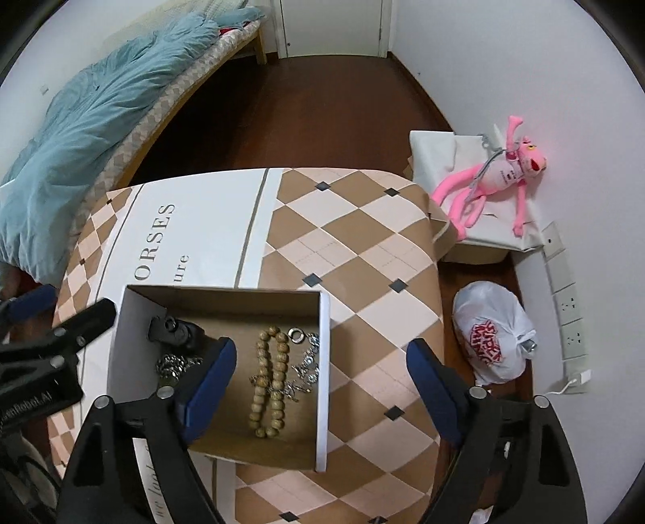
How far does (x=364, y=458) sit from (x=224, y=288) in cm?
18.6

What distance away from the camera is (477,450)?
0.043m

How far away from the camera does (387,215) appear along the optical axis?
26.9cm

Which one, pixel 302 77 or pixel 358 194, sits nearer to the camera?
pixel 358 194

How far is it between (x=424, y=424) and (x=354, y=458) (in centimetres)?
7.0

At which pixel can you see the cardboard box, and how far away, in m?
(322, 362), 0.143 m

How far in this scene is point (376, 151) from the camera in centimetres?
95.1

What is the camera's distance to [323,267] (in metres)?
0.247

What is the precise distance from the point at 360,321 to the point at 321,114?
47.62 inches

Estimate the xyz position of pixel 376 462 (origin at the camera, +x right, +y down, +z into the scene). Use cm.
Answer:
(4.9, 16.6, 17.1)

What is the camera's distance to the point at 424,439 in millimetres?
175

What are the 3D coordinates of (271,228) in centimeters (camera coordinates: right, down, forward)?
(-5.4, -5.1, 26.8)

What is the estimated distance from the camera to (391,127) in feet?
3.369

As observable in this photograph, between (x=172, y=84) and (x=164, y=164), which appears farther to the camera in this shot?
(x=164, y=164)

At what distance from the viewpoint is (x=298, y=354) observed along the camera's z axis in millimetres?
212

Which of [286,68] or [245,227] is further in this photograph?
[286,68]

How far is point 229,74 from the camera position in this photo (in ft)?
4.754

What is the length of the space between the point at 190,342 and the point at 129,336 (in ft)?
0.226
